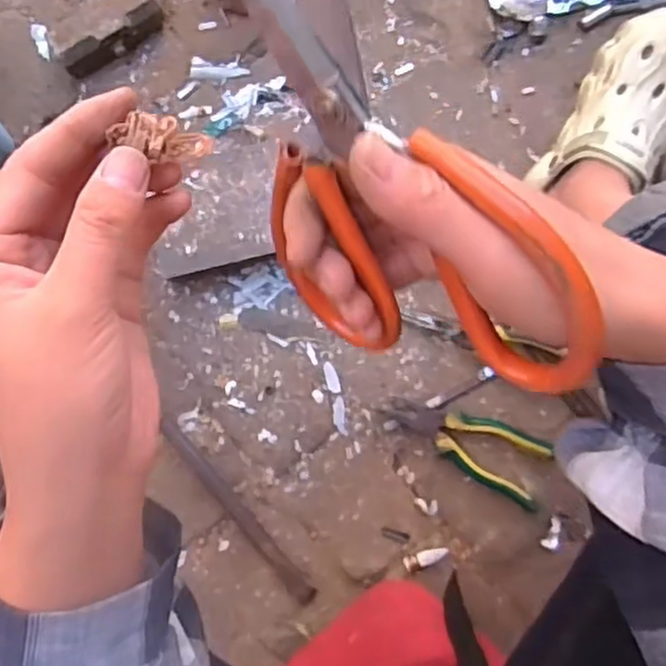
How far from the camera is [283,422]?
79.7cm

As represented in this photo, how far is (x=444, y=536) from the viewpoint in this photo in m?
0.805

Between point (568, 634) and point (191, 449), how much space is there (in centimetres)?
44.0

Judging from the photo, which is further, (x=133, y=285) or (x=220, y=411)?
(x=220, y=411)

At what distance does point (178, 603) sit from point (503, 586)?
548 mm

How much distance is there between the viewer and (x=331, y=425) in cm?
80.4

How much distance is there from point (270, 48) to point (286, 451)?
452 mm

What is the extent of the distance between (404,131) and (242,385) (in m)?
0.333

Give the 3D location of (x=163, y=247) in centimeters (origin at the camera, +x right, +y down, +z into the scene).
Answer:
(-18.3, -9.2, 73.2)

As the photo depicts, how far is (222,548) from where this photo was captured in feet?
2.637

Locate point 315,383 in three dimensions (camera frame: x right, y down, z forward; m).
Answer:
(-0.024, 0.054, 0.798)

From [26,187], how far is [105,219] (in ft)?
0.114

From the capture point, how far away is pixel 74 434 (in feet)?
0.735

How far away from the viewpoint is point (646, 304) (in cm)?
23.9

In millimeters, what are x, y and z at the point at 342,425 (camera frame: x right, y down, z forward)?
(5, 101, 806)

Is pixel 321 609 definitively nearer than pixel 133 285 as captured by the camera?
No

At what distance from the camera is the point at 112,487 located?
24.4 cm

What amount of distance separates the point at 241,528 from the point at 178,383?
17.6cm

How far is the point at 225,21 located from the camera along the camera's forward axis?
765mm

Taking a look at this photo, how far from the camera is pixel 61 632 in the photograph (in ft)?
0.810
